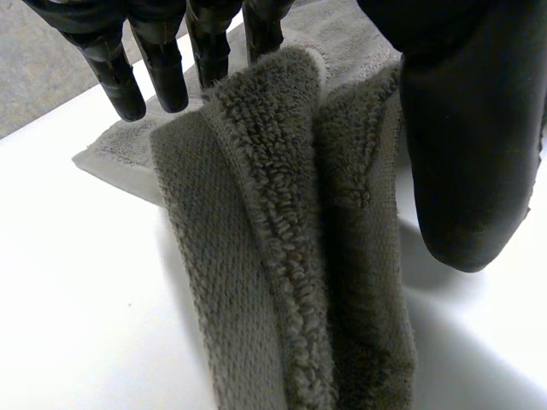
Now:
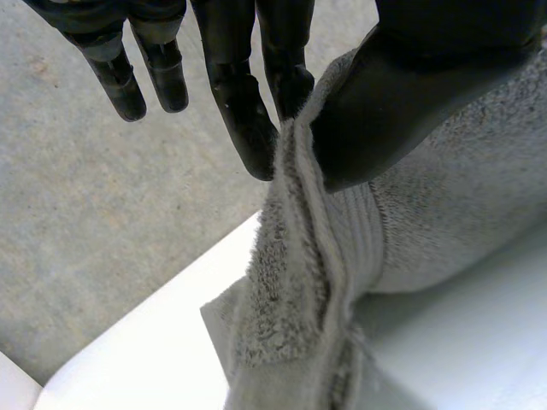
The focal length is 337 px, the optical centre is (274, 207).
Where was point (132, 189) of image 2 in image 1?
out of view
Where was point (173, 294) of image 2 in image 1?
[52, 121]
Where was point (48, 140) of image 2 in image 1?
out of view
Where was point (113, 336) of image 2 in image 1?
out of view
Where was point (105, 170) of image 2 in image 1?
out of view
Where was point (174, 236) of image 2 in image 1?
[57, 61]
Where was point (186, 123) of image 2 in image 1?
out of view
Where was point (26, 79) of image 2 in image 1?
out of view
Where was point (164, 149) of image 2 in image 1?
out of view
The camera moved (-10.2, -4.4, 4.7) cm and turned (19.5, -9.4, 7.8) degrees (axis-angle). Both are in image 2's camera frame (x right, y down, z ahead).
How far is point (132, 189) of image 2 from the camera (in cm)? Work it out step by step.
Match in image 1: out of view, so can't triangulate
Depth: about 58.9 cm
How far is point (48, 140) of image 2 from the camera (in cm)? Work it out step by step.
Match in image 1: out of view, so can't triangulate
Depth: about 53.6 cm
